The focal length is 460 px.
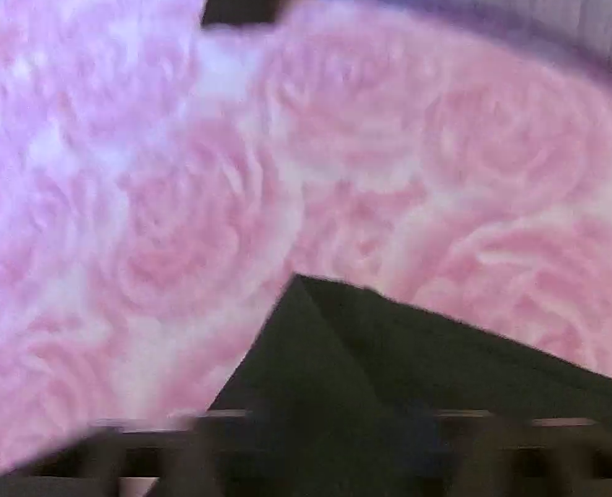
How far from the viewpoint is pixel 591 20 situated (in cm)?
24.0

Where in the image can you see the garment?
[396,385]

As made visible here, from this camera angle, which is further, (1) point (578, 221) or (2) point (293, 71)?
(2) point (293, 71)

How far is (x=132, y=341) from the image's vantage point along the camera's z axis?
0.648ft

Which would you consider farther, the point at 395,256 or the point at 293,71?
the point at 293,71

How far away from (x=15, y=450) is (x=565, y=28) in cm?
42.3

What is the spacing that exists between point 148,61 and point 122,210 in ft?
0.551

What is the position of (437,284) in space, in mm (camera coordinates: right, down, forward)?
(57, 15, 192)

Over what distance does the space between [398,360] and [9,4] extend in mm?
890

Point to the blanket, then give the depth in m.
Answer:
[210,176], 0.248 m

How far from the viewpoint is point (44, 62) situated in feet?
1.318

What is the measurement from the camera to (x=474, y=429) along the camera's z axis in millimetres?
82

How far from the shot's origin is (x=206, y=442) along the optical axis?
7.8cm

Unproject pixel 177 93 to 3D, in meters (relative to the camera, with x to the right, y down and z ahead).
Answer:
(-0.091, -0.110, 0.303)

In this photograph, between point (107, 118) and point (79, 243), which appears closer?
point (79, 243)

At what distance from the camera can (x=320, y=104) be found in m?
0.268

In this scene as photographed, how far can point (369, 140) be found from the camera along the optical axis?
245 mm

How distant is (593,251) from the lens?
188 mm

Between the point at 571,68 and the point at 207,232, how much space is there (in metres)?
0.263
